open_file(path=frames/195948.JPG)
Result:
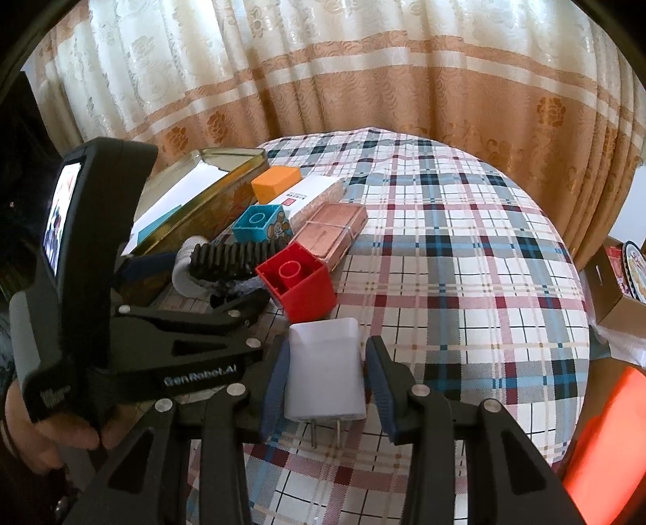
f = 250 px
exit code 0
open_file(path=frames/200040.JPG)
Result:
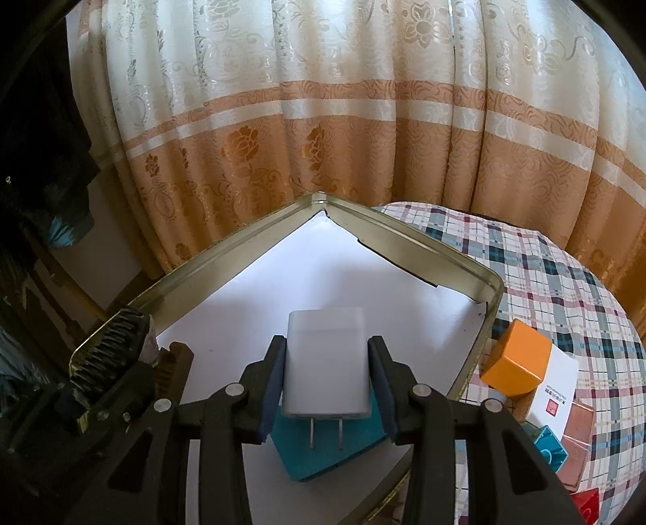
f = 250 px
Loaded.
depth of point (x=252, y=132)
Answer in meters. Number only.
0.440
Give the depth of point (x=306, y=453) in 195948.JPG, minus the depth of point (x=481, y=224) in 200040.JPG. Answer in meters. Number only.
-0.168
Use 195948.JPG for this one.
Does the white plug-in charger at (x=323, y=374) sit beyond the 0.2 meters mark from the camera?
Nope.
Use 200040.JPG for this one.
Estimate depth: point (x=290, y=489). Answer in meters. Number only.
0.103
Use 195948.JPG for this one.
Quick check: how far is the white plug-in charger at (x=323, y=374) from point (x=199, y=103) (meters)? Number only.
0.607
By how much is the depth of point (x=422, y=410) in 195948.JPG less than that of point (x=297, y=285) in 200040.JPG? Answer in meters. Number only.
0.143
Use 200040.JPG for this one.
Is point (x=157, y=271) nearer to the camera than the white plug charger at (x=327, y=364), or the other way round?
white plug charger at (x=327, y=364)
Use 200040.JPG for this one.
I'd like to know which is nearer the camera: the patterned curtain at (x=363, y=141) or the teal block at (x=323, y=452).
teal block
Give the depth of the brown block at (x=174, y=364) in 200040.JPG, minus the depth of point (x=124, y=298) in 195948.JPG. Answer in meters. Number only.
-0.033
